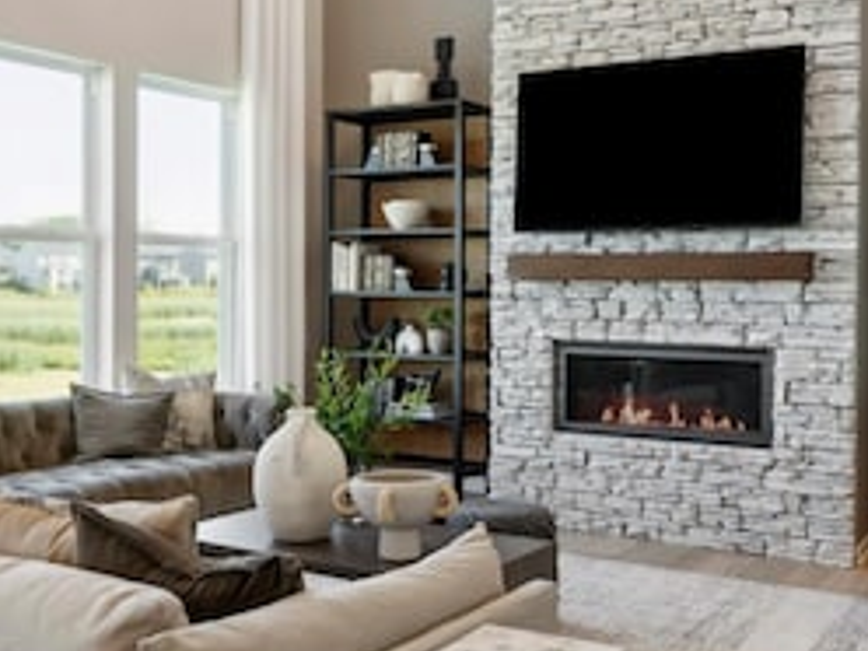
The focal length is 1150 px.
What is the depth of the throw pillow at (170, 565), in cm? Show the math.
Edge pixels: (74, 529), (303, 590)
Physical size ≈ 40.4 cm
Size in pixels = √((303 − 74)² + (590 − 529)²) = 237 px
Distance = focal length × physical size / size in pixels = 1150 × 40.4 / 237 = 196.0 cm
